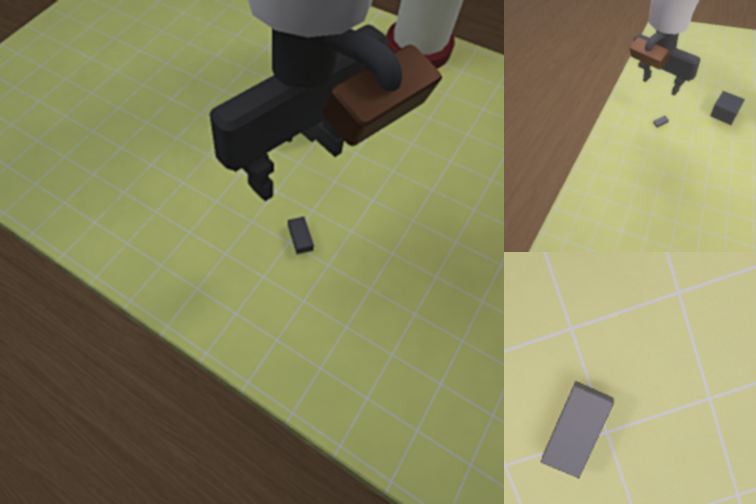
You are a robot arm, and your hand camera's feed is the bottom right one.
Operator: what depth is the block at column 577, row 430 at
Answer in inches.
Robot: 9.1 inches or so.
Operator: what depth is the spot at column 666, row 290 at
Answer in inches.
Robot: 9.3 inches or so.
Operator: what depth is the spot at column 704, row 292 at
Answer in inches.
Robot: 9.4 inches or so.
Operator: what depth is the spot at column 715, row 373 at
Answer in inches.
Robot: 9.6 inches or so.
